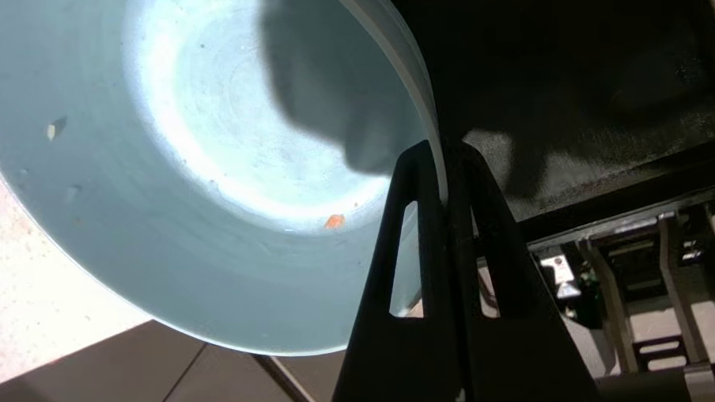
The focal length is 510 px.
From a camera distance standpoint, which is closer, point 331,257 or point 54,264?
point 331,257

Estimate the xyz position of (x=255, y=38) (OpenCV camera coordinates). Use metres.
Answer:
(-0.032, -0.052, 0.162)

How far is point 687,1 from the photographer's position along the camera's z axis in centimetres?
13.7

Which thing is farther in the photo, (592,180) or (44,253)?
(44,253)

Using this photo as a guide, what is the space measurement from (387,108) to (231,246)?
0.07 metres

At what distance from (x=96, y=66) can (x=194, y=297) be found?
0.250ft

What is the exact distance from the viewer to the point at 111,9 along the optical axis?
147 millimetres

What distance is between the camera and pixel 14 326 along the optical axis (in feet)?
1.18

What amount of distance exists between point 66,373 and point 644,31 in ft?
2.60

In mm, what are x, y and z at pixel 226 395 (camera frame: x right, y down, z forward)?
(-217, 324, 881)

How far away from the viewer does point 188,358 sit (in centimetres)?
85.4

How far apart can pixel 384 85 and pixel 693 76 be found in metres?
0.10

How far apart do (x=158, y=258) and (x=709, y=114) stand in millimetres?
182

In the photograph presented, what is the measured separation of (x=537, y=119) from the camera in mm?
171

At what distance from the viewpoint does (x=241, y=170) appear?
7.32 inches

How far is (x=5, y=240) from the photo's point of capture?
0.31 metres

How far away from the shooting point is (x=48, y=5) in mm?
134

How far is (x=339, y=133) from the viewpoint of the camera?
17.3cm

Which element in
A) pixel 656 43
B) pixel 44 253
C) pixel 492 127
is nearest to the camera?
pixel 656 43

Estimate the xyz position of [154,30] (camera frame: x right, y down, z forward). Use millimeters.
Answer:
(-62, -52, 158)

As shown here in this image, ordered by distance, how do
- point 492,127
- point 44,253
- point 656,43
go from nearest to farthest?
point 656,43 < point 492,127 < point 44,253

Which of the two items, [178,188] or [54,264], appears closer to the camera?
[178,188]

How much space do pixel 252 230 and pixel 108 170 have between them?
0.163 ft
